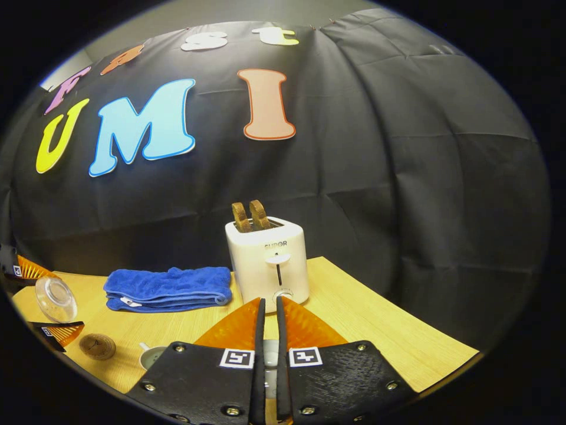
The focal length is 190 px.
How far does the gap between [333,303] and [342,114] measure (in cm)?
56.6

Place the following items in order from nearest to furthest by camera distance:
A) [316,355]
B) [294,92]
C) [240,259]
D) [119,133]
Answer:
[316,355] < [240,259] < [119,133] < [294,92]

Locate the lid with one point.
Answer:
(270, 354)

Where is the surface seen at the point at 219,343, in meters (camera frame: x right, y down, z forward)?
(-0.031, 0.076, 0.071)

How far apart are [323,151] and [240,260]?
1.410 feet

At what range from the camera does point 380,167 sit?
44.3 cm

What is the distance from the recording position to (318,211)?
54.2 centimetres

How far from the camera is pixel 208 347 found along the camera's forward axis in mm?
61

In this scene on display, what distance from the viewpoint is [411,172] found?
0.373m

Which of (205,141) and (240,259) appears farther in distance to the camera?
(205,141)

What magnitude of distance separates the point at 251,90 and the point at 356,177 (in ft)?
1.372

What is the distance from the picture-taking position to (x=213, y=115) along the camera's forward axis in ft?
1.363

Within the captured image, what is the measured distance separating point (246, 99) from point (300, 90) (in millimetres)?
192

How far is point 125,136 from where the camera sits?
0.329 metres

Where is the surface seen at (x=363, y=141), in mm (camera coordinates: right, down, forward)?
(229, -223, 465)

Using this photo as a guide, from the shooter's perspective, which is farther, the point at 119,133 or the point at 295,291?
the point at 119,133

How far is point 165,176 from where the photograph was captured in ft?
1.278

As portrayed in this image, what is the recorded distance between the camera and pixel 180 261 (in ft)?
1.396
